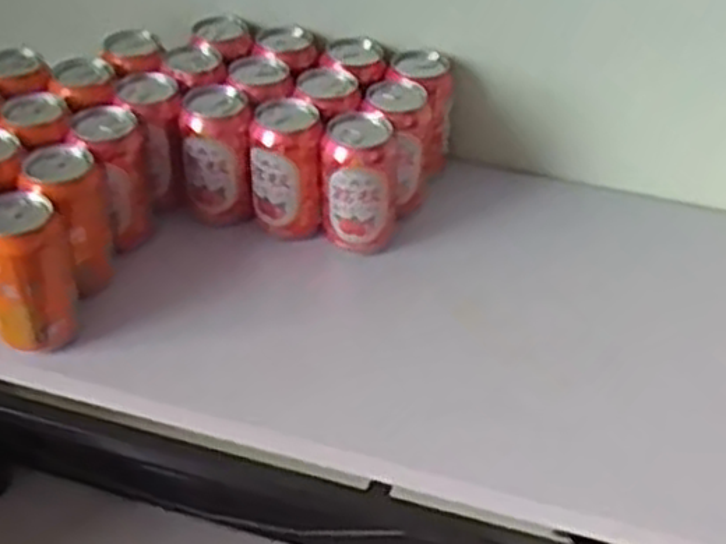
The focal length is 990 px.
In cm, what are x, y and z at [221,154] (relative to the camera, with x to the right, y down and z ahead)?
(-12.0, -10.0, 83.7)

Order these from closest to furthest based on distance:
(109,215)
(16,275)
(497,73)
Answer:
(16,275), (109,215), (497,73)

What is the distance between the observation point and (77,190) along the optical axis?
734 mm

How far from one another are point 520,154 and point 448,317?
0.743 ft

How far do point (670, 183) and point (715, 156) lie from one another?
51 millimetres

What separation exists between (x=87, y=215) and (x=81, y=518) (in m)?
0.963

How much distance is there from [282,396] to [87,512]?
86.5 centimetres

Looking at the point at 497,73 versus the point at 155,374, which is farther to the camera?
the point at 497,73

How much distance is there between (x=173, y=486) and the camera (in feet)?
5.132

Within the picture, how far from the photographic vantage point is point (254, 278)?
842 millimetres

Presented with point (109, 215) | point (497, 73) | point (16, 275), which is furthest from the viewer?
point (497, 73)

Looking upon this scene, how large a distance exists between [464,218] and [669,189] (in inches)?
10.62

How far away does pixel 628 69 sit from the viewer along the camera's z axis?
38.08 inches

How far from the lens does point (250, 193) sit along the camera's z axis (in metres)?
0.864

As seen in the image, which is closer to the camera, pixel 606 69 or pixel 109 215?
pixel 109 215

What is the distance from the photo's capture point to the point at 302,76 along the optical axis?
898 millimetres

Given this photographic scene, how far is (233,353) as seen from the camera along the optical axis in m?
0.831

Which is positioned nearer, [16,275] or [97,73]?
[16,275]

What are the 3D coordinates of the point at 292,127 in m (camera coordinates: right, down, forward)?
(-0.059, -0.121, 0.826)

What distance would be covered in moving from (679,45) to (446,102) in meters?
0.245

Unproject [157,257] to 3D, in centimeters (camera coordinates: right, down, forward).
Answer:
(-17.5, -1.3, 84.4)

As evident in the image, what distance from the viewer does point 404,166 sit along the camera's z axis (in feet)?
2.790

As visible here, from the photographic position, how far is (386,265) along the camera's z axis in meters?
0.867
